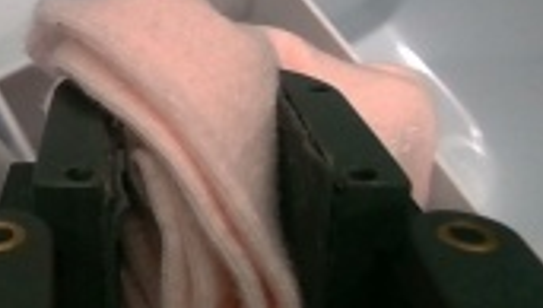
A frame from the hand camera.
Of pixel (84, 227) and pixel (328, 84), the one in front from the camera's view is pixel (84, 227).
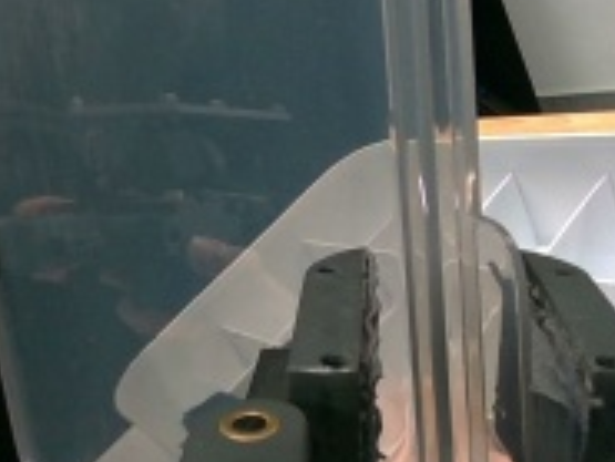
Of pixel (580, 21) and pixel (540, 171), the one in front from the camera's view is pixel (540, 171).
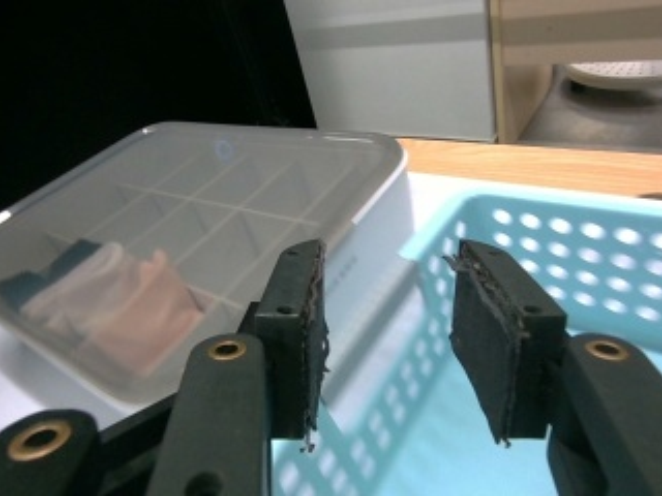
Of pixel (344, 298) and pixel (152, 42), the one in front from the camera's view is pixel (344, 298).
